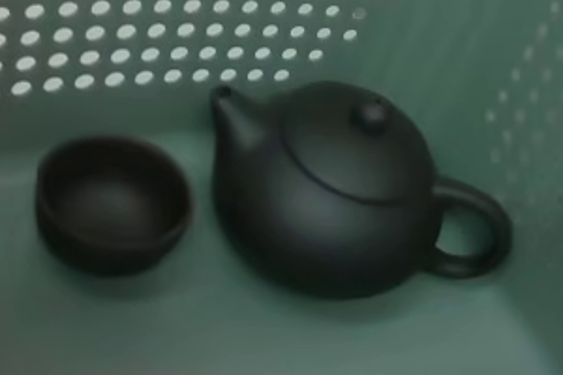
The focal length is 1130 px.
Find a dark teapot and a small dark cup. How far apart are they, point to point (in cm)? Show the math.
Dark teapot: at (333, 197), depth ~ 35.7 cm
Small dark cup: at (111, 195), depth ~ 36.2 cm
Difference in the image plane ~ 7.1 cm
Depth difference = 36.2 - 35.7 = 0.5 cm
Distance = sqrt(difference in the image plane**2 + depth difference**2) = sqrt(7.1**2 + 0.5**2) = 7.1 cm
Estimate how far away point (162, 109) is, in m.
0.39
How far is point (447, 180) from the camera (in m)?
0.40
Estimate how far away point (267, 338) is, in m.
0.37
